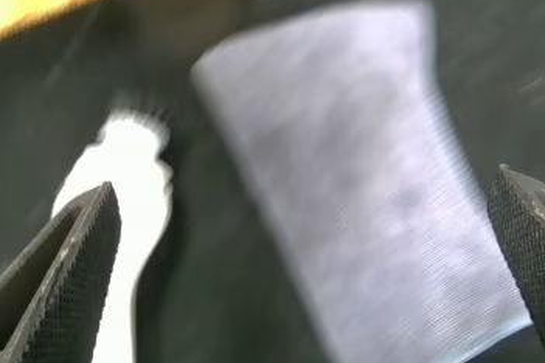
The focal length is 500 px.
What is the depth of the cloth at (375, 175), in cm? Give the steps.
Actual span ≈ 16.7 cm
Edge pixels: (299, 17), (465, 361)
Span in pixels = √((465 − 299)² + (361 − 17)²) = 382 px
Depth = focal length × actual span / span in pixels = 500 × 16.7 / 382 = 21.9 cm
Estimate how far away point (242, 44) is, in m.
0.221
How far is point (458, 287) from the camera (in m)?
0.222
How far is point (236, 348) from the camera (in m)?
0.224
